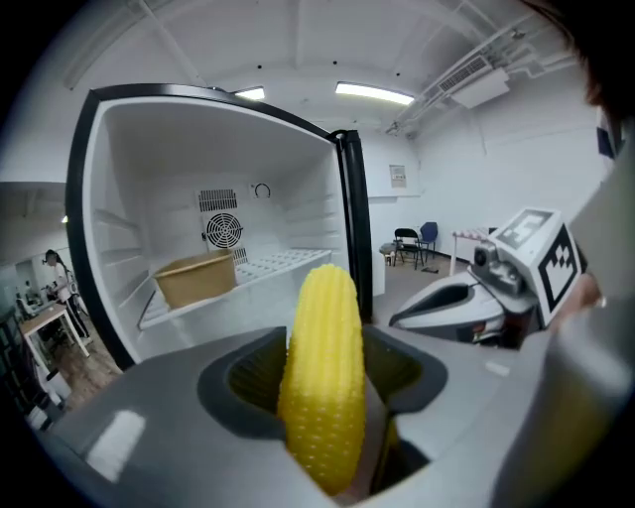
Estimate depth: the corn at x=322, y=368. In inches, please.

2.8 inches

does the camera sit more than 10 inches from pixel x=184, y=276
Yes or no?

no

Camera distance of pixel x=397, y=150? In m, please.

3.254 meters

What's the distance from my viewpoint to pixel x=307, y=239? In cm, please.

41.2 centimeters

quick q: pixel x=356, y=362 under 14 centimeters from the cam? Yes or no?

yes

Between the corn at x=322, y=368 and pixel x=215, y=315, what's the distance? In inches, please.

14.6 inches

